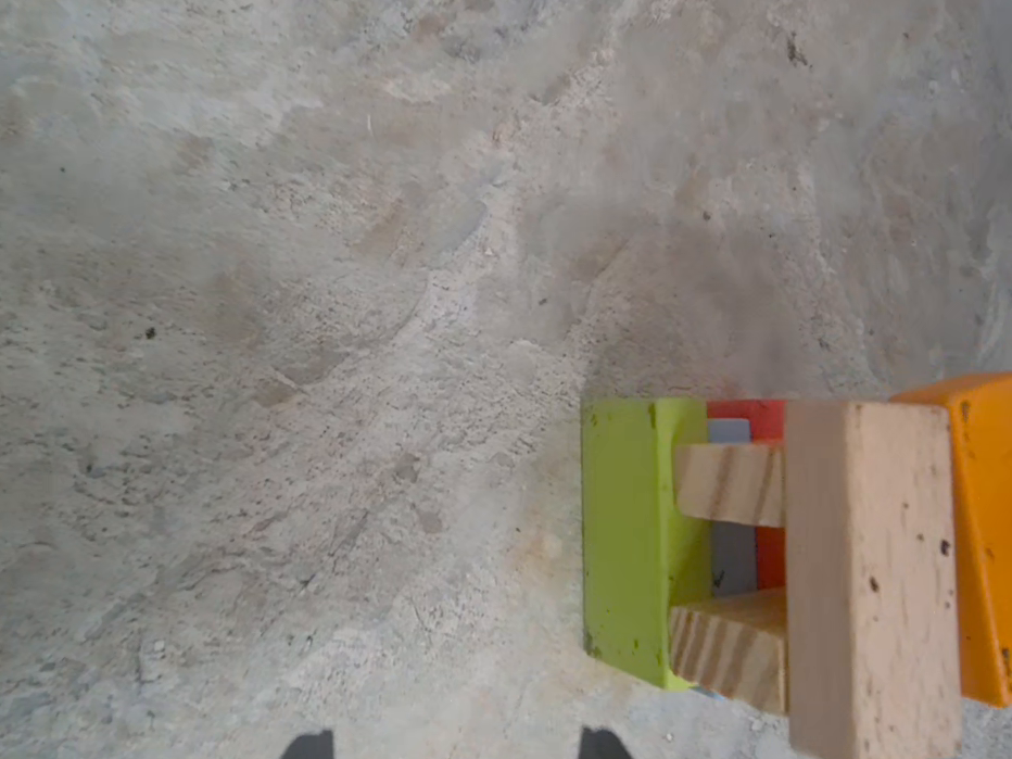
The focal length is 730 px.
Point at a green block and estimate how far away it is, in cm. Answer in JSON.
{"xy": [641, 543], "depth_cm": 16.9}
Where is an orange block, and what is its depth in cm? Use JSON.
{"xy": [1010, 574], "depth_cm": 14.5}
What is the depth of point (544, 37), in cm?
19.7
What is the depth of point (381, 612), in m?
0.163
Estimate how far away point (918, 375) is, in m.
0.258
